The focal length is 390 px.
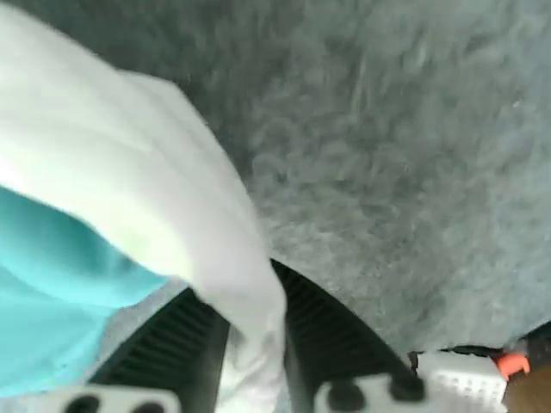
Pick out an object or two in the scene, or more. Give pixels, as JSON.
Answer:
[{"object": "white shirt", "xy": [129, 172]}, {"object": "teal shirt", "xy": [51, 292]}]

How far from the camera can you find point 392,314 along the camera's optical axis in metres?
0.218

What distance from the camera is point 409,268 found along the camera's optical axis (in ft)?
0.660

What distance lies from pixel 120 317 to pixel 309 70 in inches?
5.73

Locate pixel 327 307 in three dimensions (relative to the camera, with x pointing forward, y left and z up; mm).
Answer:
(107, -15, -28)

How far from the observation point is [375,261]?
196mm

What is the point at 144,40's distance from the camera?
0.130m

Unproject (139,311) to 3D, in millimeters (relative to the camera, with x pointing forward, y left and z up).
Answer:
(190, 66, -51)

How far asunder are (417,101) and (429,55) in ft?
0.056

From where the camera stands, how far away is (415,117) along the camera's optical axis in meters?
0.156

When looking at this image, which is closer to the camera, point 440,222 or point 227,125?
point 227,125

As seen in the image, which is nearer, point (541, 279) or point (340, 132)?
point (340, 132)

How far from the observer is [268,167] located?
6.32 inches

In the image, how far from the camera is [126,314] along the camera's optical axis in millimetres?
191

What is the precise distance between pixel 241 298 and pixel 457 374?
0.183m

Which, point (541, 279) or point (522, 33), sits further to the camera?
point (541, 279)

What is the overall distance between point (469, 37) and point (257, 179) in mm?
95

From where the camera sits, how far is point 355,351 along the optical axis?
0.295ft
